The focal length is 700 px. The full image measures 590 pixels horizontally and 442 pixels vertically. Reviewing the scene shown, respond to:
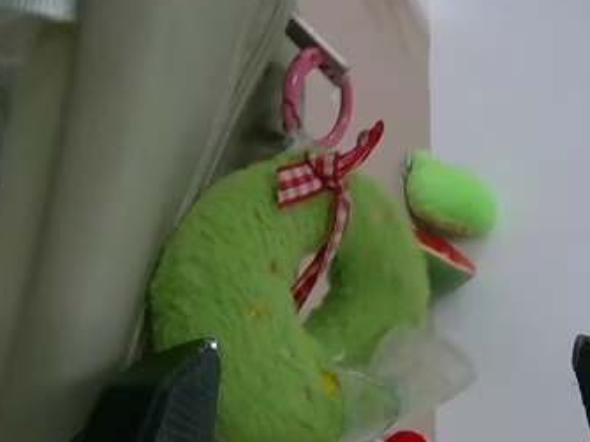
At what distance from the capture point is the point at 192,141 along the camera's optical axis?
124 millimetres

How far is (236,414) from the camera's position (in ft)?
0.369

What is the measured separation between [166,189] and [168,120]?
1.1 cm

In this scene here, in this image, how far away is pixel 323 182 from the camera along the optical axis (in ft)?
0.433

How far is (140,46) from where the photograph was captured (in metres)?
0.118

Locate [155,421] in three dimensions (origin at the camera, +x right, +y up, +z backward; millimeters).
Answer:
(-15, -21, -72)

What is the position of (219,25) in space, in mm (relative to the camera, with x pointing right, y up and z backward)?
(-14, 36, -133)

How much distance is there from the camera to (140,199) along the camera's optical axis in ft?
0.368

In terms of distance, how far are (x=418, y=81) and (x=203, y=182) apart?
70.6cm

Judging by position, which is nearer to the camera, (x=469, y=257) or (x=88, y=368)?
(x=88, y=368)

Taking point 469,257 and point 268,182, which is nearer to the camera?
point 268,182

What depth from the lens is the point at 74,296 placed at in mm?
102

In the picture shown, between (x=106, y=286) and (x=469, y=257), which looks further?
(x=469, y=257)

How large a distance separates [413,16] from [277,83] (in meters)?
0.713

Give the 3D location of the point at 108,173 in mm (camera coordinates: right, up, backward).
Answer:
(-28, 7, -110)

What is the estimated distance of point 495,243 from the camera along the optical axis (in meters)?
0.686

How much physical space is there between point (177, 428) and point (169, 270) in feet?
0.133

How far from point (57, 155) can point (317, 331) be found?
0.188 ft

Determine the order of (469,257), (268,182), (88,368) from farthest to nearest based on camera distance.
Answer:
(469,257) > (268,182) > (88,368)

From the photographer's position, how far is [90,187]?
0.108 m

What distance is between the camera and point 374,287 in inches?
5.47

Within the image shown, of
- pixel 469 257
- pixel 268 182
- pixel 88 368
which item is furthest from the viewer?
pixel 469 257
